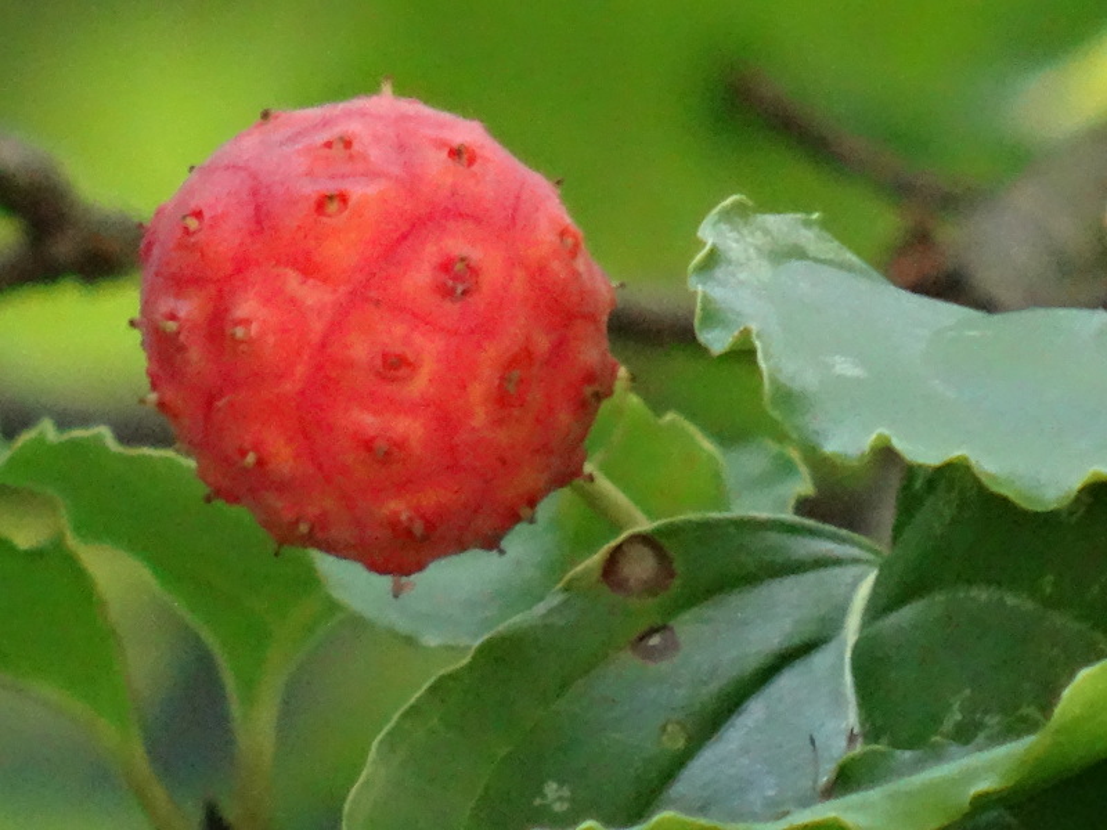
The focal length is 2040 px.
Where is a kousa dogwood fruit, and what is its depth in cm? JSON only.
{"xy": [375, 329], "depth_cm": 8.4}
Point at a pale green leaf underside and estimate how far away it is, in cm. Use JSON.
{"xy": [561, 529], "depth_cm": 11.1}
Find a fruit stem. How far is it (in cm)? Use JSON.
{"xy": [608, 500], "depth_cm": 9.8}
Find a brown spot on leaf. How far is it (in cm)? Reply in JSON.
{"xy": [638, 567], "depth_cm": 9.4}
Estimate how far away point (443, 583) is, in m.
0.111
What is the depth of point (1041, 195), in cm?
15.2
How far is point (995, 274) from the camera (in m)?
0.140
